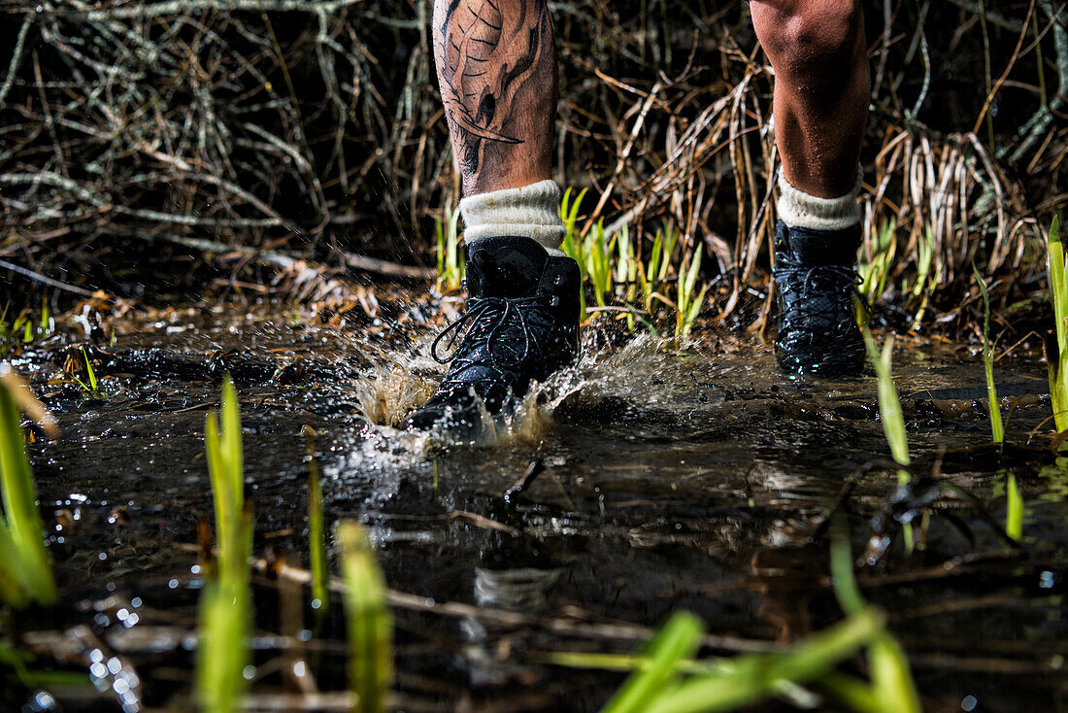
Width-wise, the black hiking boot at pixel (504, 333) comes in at 11.5 cm.
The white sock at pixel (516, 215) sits 120.0 cm from the camera.
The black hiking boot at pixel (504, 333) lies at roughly 115.6 cm from the camera.
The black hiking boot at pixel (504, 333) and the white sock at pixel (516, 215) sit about 13.2 cm from each other.
